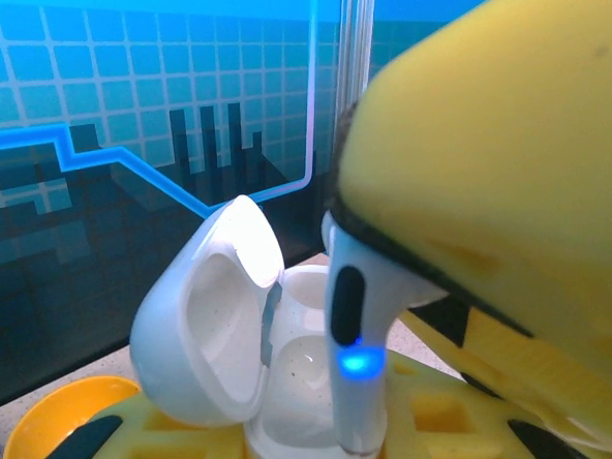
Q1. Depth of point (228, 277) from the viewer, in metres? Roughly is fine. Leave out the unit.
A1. 0.07

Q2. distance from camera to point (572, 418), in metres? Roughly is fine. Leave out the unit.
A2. 0.05

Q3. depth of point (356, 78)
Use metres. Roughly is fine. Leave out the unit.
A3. 0.66

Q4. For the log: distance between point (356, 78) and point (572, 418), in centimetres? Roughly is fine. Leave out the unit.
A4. 67

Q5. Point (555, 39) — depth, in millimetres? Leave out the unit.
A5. 25

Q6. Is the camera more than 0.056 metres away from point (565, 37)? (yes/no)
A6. no

